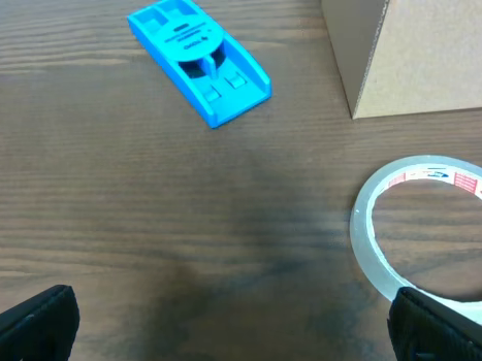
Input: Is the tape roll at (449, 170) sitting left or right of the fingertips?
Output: My answer: right.
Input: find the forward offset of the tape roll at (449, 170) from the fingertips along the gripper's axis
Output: 0.106 meters in the pointing direction.
